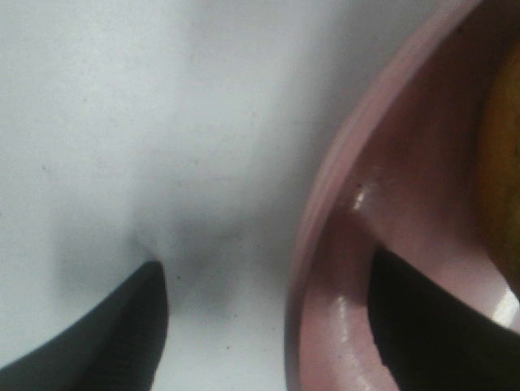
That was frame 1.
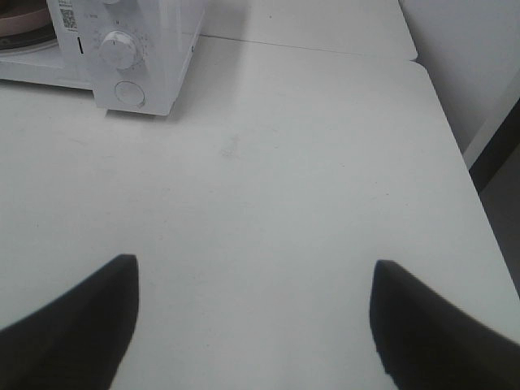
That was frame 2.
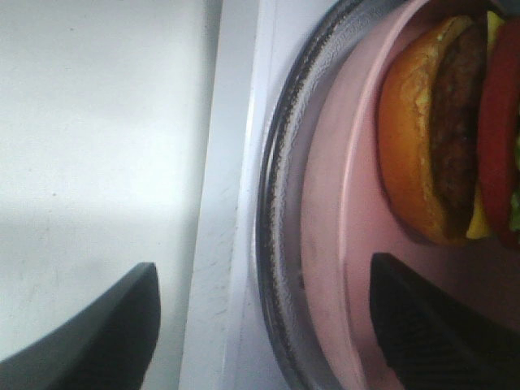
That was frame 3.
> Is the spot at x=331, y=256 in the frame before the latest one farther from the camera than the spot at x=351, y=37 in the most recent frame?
Yep.
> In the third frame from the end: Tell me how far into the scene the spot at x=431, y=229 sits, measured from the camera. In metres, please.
0.107 meters.
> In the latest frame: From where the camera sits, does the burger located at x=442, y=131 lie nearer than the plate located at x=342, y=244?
Nope.
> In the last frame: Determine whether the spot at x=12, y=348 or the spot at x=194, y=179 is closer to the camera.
The spot at x=12, y=348.
